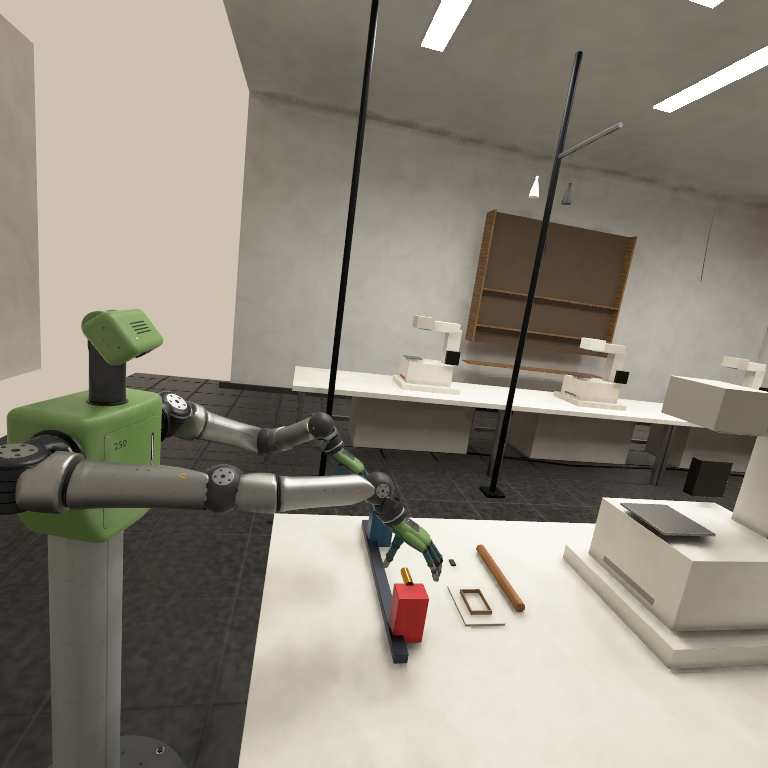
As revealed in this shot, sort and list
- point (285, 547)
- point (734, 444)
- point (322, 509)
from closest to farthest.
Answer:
1. point (285, 547)
2. point (322, 509)
3. point (734, 444)

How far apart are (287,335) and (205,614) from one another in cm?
485.0

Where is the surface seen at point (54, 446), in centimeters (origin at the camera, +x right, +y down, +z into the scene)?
(-62.1, 11.8, 79.3)

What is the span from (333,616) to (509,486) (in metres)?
3.389

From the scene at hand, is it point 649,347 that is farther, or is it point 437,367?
point 649,347

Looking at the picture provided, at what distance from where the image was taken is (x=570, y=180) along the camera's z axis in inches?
266.83

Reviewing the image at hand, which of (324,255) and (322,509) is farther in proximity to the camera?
(324,255)

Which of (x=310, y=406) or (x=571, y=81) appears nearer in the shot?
(x=571, y=81)

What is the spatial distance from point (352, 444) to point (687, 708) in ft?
12.885

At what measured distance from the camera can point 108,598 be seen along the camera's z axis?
1028 millimetres

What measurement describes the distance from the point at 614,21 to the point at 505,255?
312.8 centimetres

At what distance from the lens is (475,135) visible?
612.8cm

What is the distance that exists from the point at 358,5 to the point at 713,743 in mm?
5099

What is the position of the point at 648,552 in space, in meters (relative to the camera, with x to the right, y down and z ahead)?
(0.794, 0.506, 1.264)

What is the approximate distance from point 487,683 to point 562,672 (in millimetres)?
213

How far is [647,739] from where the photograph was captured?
91.0 centimetres

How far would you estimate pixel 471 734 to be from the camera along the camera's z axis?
0.868 meters

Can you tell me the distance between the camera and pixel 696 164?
607.7cm

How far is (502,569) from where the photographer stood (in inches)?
57.10

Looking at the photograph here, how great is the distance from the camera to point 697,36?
3.543 m

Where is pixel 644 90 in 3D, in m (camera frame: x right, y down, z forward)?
(2.739, -3.086, 4.426)

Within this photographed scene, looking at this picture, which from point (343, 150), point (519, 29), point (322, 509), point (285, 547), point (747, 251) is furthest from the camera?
point (747, 251)

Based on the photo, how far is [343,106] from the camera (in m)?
5.778
